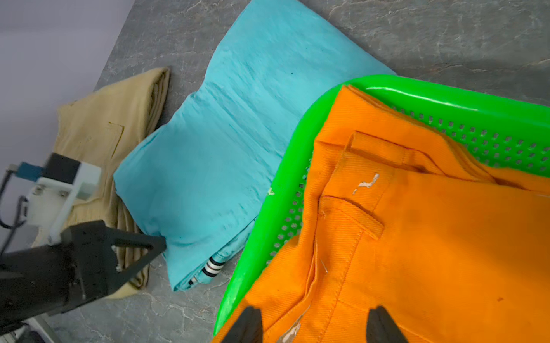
How far off is the spot at [426, 75] from whoever took this picture (centimetres)?
27.1 centimeters
Of the spot at [526, 193] and the spot at [162, 305], which sits deeper in the scene?
the spot at [162, 305]
Which of these is closer to the viewer: the spot at [319, 70] or the spot at [408, 118]?
the spot at [408, 118]
Need depth of the spot at [539, 154] from the camera. In centimetres, please.
15.2 centimeters
Range to the spot at [269, 329] (centimetres)?
18.5 centimeters
